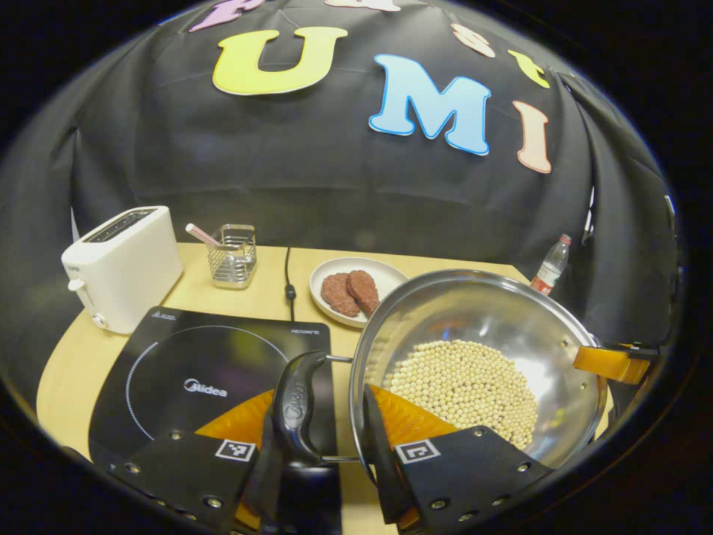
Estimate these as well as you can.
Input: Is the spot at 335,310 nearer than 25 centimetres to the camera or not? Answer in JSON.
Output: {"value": false}
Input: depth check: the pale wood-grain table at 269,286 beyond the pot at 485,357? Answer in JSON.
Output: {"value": true}
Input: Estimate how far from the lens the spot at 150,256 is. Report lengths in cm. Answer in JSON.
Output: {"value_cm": 29.8}
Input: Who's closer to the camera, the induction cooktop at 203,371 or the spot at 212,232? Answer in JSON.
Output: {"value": "induction cooktop at 203,371"}
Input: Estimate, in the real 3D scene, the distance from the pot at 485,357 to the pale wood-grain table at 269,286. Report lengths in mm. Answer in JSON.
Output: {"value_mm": 416}
